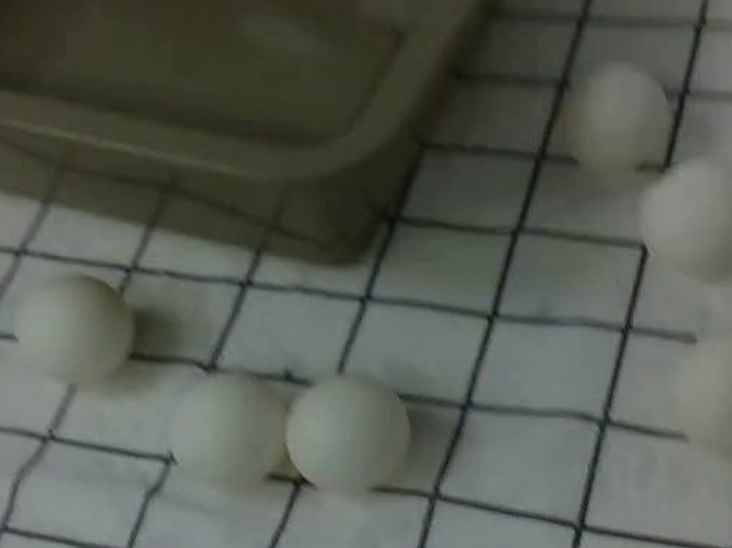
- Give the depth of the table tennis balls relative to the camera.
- 45.3cm
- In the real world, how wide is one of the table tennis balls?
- 4.1cm
